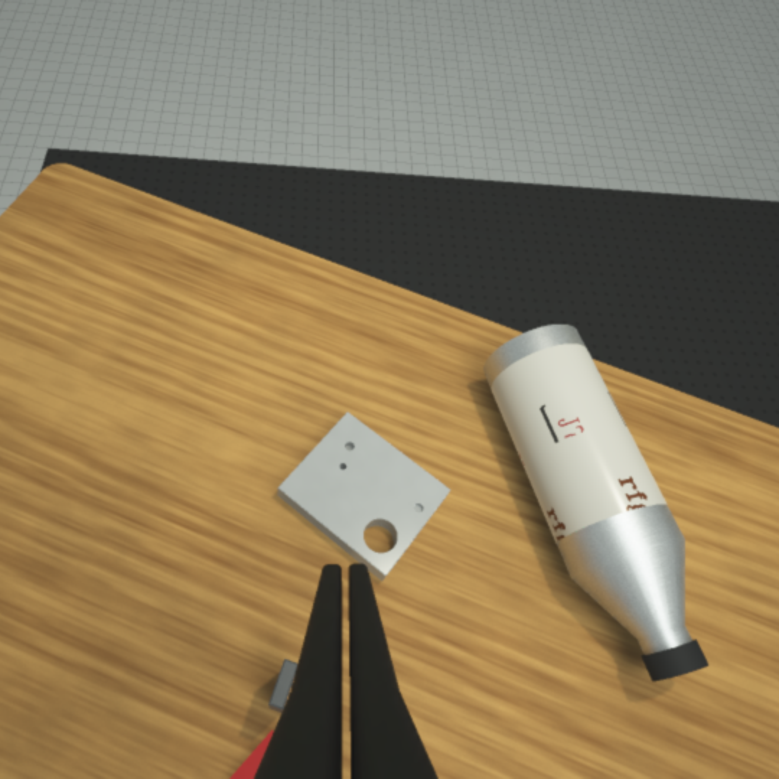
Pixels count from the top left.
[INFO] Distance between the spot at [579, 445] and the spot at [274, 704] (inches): 8.4
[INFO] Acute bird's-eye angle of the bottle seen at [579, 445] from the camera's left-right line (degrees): 73
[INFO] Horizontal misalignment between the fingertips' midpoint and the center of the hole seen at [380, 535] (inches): 3.6
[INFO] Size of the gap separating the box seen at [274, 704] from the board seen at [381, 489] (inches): 2.8
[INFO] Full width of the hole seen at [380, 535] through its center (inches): 0.8
